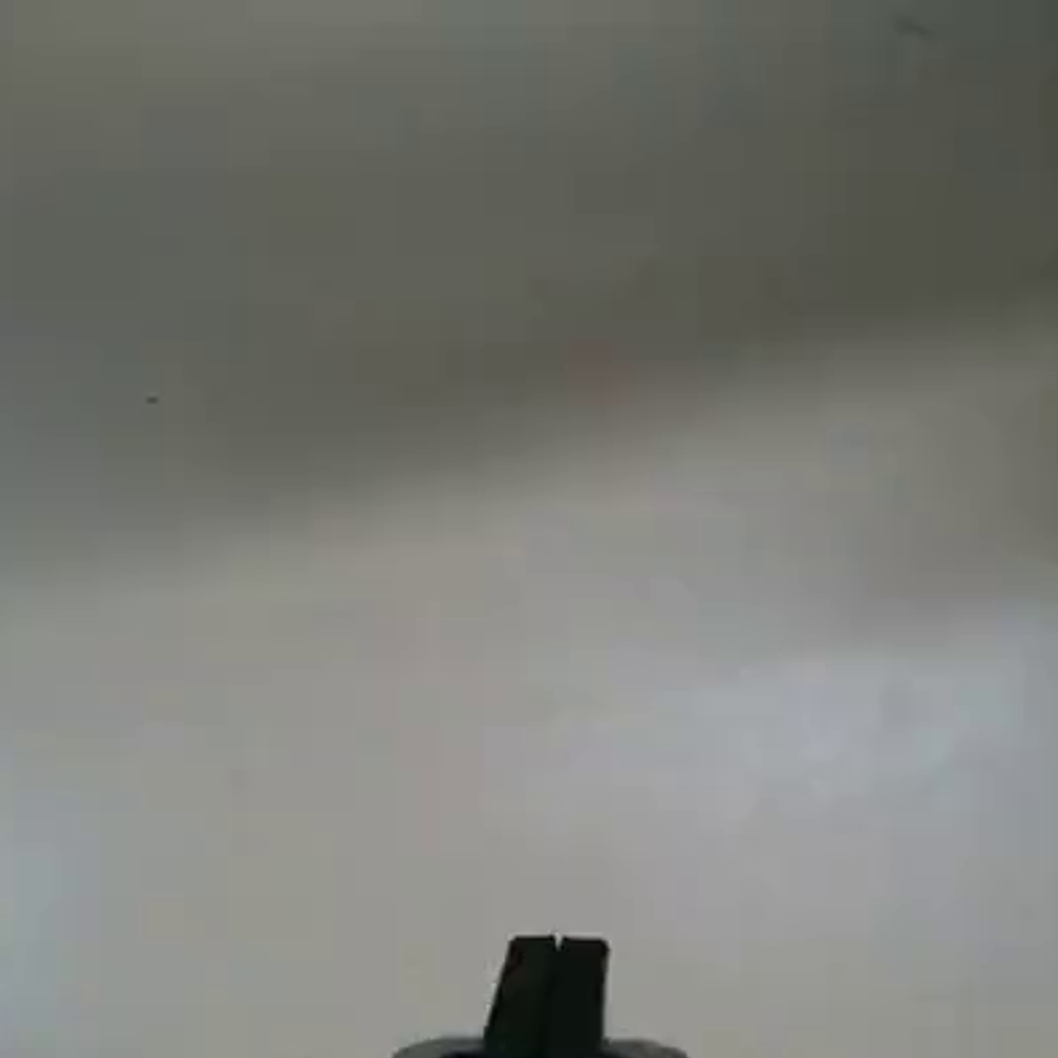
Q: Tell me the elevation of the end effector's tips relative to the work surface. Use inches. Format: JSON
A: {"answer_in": 13.9}
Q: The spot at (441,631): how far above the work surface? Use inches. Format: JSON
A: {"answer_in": 0.0}
